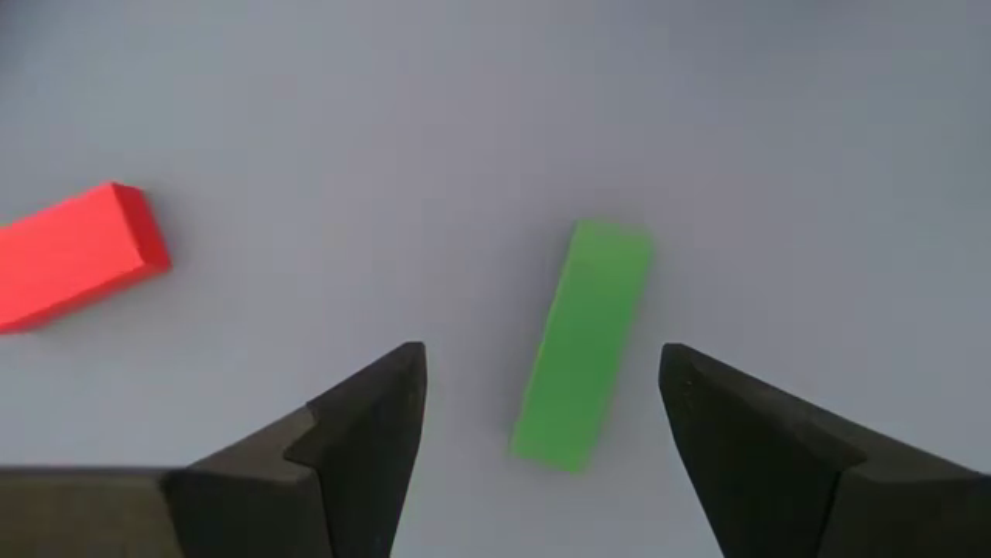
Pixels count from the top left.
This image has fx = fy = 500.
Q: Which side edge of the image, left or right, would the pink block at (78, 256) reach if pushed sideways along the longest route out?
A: right
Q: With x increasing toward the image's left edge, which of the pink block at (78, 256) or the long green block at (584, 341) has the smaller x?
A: the long green block
